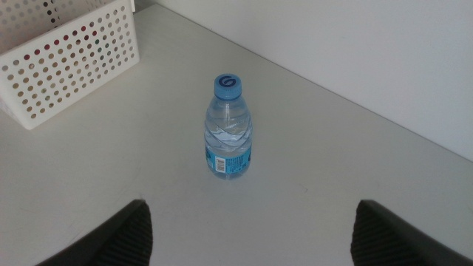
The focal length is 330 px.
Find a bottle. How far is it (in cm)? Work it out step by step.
Pixel: (229, 126)
Edge pixels: (205, 126), (251, 126)
Span in pixels = 251 - 205 = 46 px
Physical span ≈ 5.9 cm
Distance from the camera = focal length × physical span / span in pixels = 330 × 5.9 / 46 = 42.3 cm
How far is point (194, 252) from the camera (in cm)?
41.2
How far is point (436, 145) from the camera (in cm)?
53.8
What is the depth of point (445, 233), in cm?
43.8
